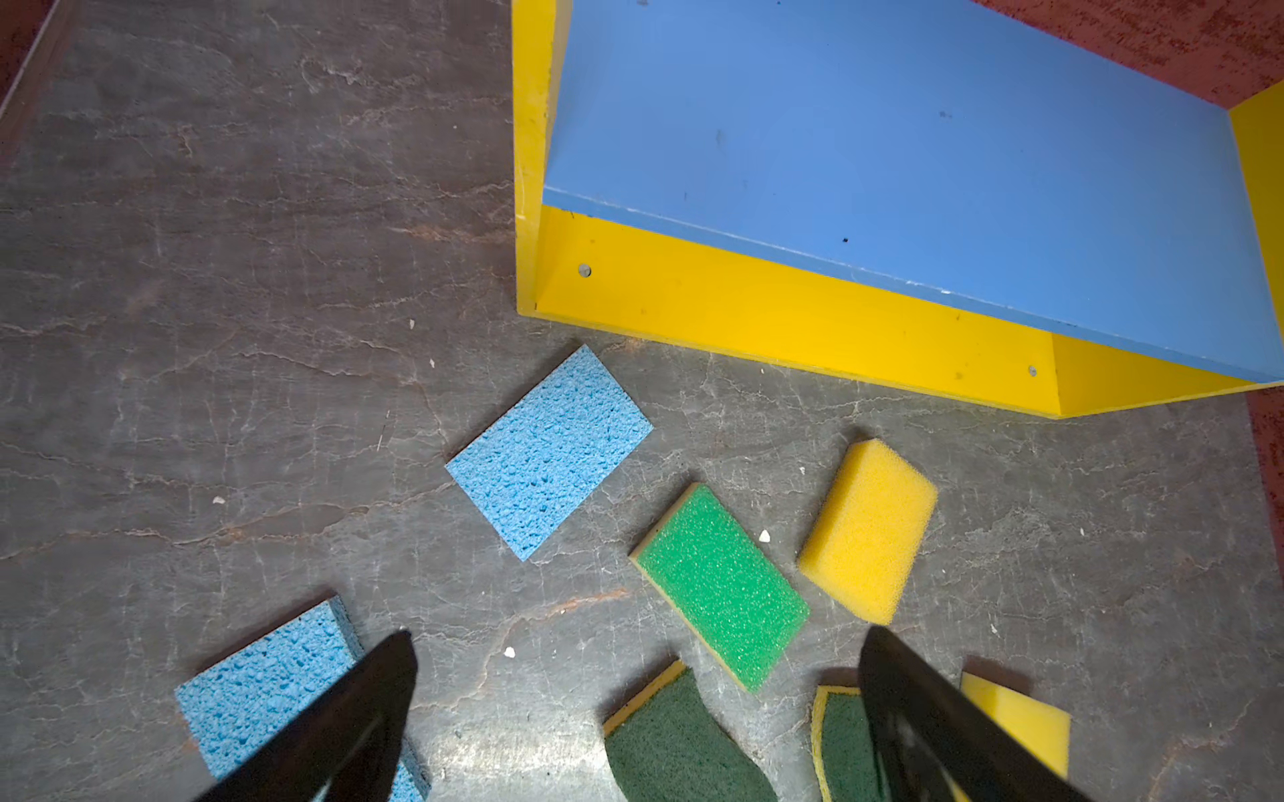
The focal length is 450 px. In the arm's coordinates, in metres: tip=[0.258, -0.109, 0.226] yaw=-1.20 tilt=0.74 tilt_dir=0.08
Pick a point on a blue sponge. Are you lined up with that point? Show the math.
Blue sponge: pixel (528, 472)
Spot straight below the gripper: (554, 558)
Offset right in the picture: about -0.021 m
Offset up in the picture: about 0.052 m
Picture right, in the arm's axes = (cos(yaw), sin(yaw)) = (cos(-1.20), sin(-1.20)) = (0.362, -0.932)
Picture up, in the arm's axes = (-sin(yaw), cos(yaw)) = (0.932, 0.362)
Move = offset right * picture right + offset up * picture up = -0.021 * (0.362, -0.932) + 0.052 * (0.932, 0.362) = (0.041, 0.038) m
Goal = tip + move = (0.258, -0.109) + (0.041, 0.038) = (0.299, -0.071) m
Distance to move = sqrt(0.041^2 + 0.038^2) = 0.056 m
Lined up (within 0.02 m)? 0.056 >= 0.02, so no
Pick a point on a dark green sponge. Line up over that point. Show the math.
Dark green sponge: pixel (675, 758)
Spot straight below the gripper: (554, 558)
Offset right in the picture: about 0.074 m
Offset up in the picture: about -0.107 m
Picture right, in the arm's axes = (cos(yaw), sin(yaw)) = (cos(-1.20), sin(-1.20)) = (0.362, -0.932)
Picture up, in the arm's axes = (-sin(yaw), cos(yaw)) = (0.932, 0.362)
Move = offset right * picture right + offset up * picture up = 0.074 * (0.362, -0.932) + (-0.107) * (0.932, 0.362) = (-0.073, -0.108) m
Goal = tip + move = (0.258, -0.109) + (-0.073, -0.108) = (0.185, -0.217) m
Distance to move = sqrt((-0.073)^2 + (-0.108)^2) = 0.130 m
Lined up before moving (within 0.02 m)? 0.130 >= 0.02, so no
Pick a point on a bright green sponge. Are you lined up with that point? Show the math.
Bright green sponge: pixel (697, 555)
Spot straight below the gripper: (554, 558)
Offset right in the picture: about 0.093 m
Offset up in the picture: about 0.001 m
Picture right, in the arm's axes = (cos(yaw), sin(yaw)) = (cos(-1.20), sin(-1.20)) = (0.362, -0.932)
Picture up, in the arm's axes = (-sin(yaw), cos(yaw)) = (0.932, 0.362)
Move = offset right * picture right + offset up * picture up = 0.093 * (0.362, -0.932) + 0.001 * (0.932, 0.362) = (0.035, -0.086) m
Goal = tip + move = (0.258, -0.109) + (0.035, -0.086) = (0.293, -0.195) m
Distance to move = sqrt(0.035^2 + (-0.086)^2) = 0.093 m
Lined up (within 0.02 m)? 0.093 >= 0.02, so no
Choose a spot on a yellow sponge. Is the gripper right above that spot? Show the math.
Yellow sponge: pixel (867, 532)
Spot straight below the gripper: (554, 558)
Offset right in the picture: about 0.224 m
Offset up in the picture: about 0.015 m
Picture right, in the arm's axes = (cos(yaw), sin(yaw)) = (cos(-1.20), sin(-1.20)) = (0.362, -0.932)
Picture up, in the arm's axes = (-sin(yaw), cos(yaw)) = (0.932, 0.362)
Move = offset right * picture right + offset up * picture up = 0.224 * (0.362, -0.932) + 0.015 * (0.932, 0.362) = (0.095, -0.203) m
Goal = tip + move = (0.258, -0.109) + (0.095, -0.203) = (0.353, -0.312) m
Distance to move = sqrt(0.095^2 + (-0.203)^2) = 0.224 m
Lined up (within 0.02 m)? 0.224 >= 0.02, so no
